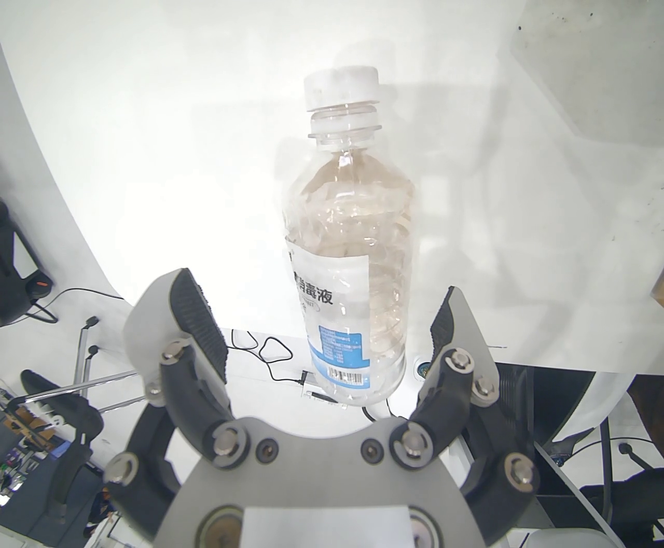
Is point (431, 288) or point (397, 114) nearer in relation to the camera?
point (397, 114)

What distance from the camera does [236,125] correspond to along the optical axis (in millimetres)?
141

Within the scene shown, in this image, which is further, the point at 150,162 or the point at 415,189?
the point at 150,162

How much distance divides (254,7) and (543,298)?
236 mm

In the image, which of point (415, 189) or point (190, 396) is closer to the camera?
point (190, 396)

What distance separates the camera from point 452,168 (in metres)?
0.131

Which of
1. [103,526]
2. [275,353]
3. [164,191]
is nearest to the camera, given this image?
[164,191]

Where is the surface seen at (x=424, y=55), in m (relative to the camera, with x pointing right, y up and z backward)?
(0.047, 0.102, -0.108)

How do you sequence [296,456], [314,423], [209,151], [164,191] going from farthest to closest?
[314,423], [164,191], [209,151], [296,456]

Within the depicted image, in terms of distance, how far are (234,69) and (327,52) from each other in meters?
0.051

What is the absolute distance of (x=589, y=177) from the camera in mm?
117

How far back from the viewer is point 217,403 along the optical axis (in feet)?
0.245

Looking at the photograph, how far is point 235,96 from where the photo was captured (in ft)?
0.437

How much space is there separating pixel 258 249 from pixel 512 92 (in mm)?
171

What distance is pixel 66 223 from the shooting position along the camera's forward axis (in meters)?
1.089

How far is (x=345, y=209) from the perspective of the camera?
98 millimetres

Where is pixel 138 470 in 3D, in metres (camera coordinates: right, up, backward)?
(-0.050, -0.052, -0.062)

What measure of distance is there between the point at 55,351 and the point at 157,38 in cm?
271.4

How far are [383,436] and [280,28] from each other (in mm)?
173

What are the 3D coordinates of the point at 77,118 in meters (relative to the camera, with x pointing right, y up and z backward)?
(-0.172, 0.111, -0.157)

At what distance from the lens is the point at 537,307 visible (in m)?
0.162

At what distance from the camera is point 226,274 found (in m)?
0.204

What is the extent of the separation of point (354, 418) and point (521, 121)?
1528 mm
